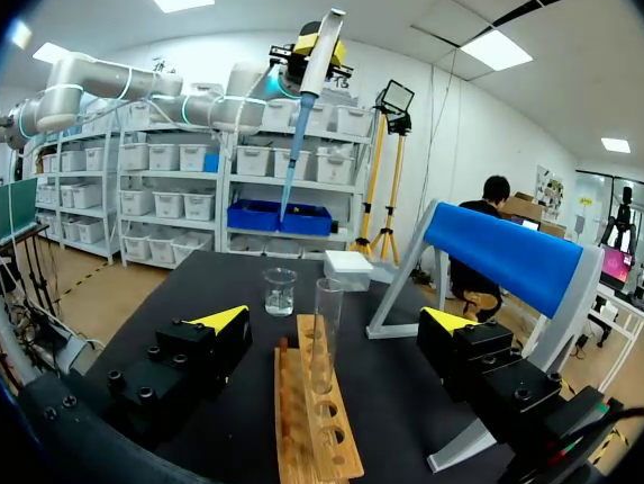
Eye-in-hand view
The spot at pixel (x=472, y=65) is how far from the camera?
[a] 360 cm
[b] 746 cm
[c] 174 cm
[c] 174 cm
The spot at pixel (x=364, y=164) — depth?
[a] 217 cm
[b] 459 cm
[a] 217 cm
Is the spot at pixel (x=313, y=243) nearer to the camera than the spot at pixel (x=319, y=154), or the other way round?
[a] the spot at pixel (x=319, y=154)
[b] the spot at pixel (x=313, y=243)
[a] the spot at pixel (x=319, y=154)
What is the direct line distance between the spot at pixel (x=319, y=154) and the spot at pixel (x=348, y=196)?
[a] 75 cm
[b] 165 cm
[a] 75 cm
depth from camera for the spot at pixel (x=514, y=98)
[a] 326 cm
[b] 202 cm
[b] 202 cm
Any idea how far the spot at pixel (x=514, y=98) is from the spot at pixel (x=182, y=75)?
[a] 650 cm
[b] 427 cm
[b] 427 cm
